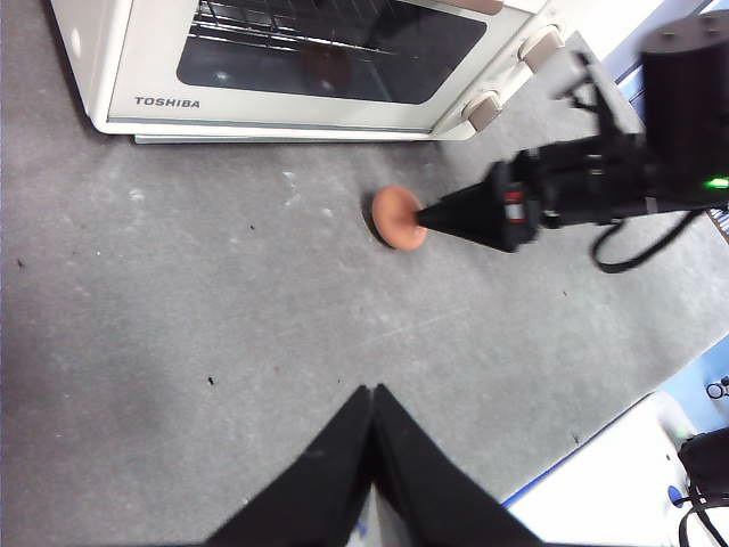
Could you work out the distance between the egg seen at [395, 215] and the oven seen at [286, 70]? In centimetres, please. 14.8 cm.
Compute the depth of the oven seen at [286, 70] in camera coordinates. In centimetres, please. 35.0 cm.
Which object, the surface at [640, 342] or the egg seen at [395, 215], has more distance to the camera? The surface at [640, 342].
Is the surface at [556, 357] in excess of 80 cm from the lens? Answer yes or no. No.
